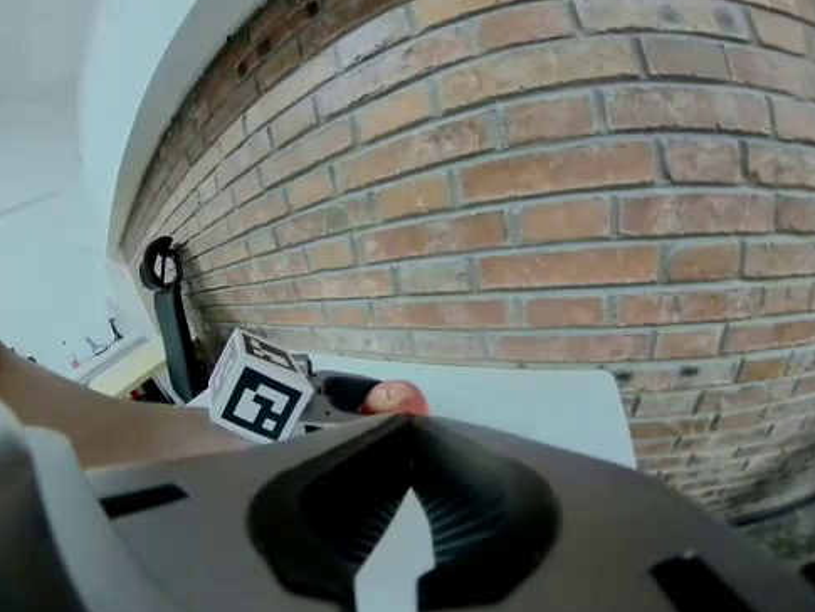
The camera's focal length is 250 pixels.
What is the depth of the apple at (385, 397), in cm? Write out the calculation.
Real size ≈ 6.9 cm
Opposite edges: (365, 397), (424, 397)
Apparent size = 424 - 365 = 59 px
Distance = focal length × real size / apparent size = 250 × 6.9 / 59 = 29.2 cm
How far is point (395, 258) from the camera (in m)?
0.376
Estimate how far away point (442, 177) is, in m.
0.302
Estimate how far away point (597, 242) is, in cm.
26.2
